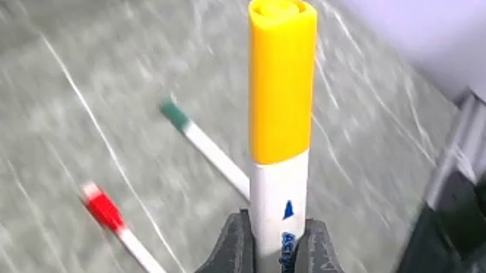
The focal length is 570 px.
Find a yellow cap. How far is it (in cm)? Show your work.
Location: (283, 24)
Opposite edges: (249, 80), (312, 79)
Size in pixels = sqrt((312 - 249)^2 + (80 - 79)^2) = 63 px
True size: about 1.1 cm
Distance = focal length * true size / size in pixels = 570 * 1.1 / 63 = 10.0 cm
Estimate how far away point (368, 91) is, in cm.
69.5
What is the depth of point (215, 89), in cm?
55.0
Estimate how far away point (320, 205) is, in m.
0.542
